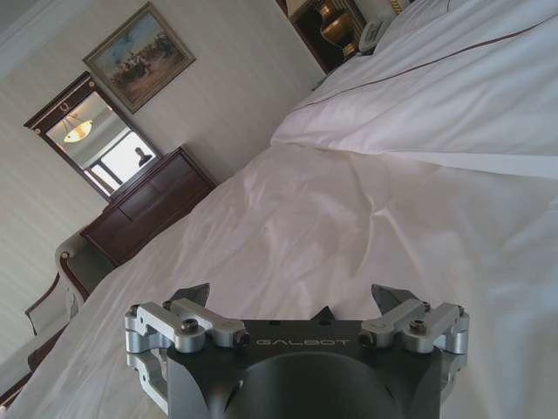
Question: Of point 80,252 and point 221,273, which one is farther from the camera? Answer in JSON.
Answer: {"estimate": "point 80,252"}

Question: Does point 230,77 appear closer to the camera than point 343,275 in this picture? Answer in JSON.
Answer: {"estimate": false}

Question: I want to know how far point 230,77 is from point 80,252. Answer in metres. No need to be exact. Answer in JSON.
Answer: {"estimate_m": 2.1}

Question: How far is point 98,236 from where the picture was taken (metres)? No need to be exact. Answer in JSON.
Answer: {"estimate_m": 2.9}

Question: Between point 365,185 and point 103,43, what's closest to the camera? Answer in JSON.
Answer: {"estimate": "point 365,185"}

